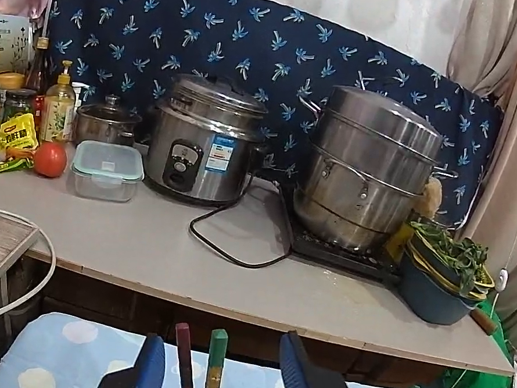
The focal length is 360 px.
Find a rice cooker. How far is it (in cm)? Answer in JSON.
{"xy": [204, 143], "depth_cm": 71.3}
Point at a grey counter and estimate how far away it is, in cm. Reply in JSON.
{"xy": [163, 248], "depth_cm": 61.8}
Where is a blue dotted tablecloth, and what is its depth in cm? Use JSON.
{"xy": [58, 381], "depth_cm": 37.2}
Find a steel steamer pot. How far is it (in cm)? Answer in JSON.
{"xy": [366, 166], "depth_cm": 64.6}
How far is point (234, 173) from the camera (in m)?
0.78
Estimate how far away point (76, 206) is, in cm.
64.4
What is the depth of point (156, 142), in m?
0.76
